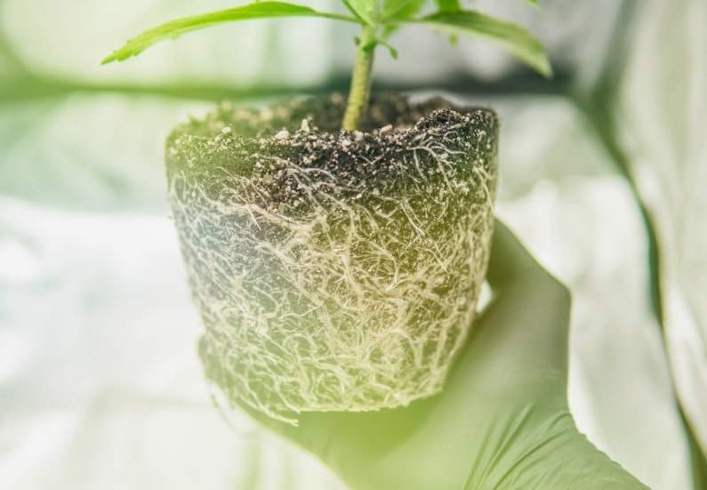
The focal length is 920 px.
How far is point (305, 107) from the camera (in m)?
0.339
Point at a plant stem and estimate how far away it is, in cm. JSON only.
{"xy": [360, 80], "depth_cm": 29.6}
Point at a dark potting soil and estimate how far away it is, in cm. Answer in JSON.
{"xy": [330, 144], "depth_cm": 26.2}
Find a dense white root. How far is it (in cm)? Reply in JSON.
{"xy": [336, 263], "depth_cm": 26.6}
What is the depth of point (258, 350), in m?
0.287
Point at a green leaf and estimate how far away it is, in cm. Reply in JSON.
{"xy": [494, 32], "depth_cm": 29.2}
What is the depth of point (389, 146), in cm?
26.1
